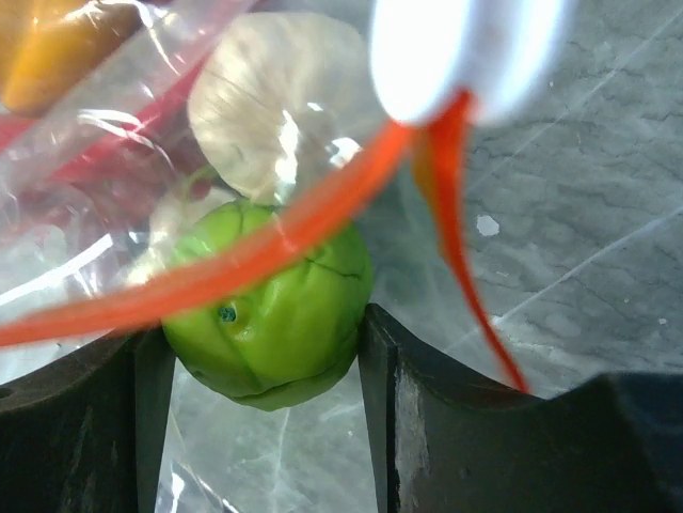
Q1. Which side edge of the image is the garlic bulb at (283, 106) not nearer to than the yellow bell pepper at (10, 48), left or right?
A1. left

Q2. If a divider is placed between the garlic bulb and the yellow bell pepper at (10, 48), on which side of it in the image does the garlic bulb end up, left or right?
A2. right

